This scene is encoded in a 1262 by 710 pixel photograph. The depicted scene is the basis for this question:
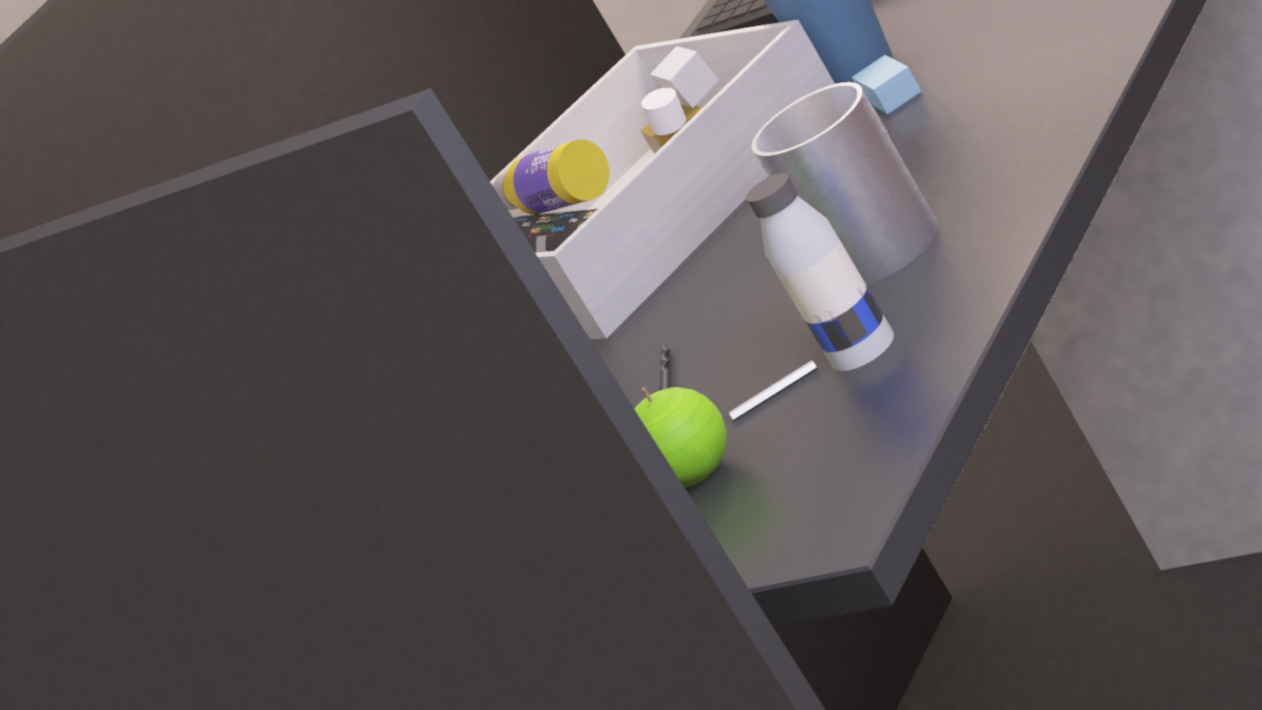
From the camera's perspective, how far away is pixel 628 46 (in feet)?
13.774

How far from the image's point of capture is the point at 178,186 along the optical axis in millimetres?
1543

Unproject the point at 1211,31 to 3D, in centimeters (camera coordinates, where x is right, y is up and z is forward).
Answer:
(53.5, 29.8, 275.0)

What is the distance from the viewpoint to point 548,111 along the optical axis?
2.951 metres

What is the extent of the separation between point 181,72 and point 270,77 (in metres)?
0.109

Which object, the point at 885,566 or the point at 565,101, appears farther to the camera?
the point at 565,101

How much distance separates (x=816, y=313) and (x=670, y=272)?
32.6 cm

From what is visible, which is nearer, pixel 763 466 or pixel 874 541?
pixel 874 541

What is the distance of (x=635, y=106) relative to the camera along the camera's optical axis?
2433 mm

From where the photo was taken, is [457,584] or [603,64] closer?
[457,584]

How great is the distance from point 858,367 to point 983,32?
0.467 m

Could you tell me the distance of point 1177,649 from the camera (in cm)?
302.9

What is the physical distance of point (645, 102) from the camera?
230.9 centimetres

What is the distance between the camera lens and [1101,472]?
3.402 meters

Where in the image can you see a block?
(887, 84)

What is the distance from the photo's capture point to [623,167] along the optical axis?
2424 millimetres

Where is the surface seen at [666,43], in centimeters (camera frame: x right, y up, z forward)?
(2.9, 25.1, 240.5)

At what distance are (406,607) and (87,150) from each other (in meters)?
0.912
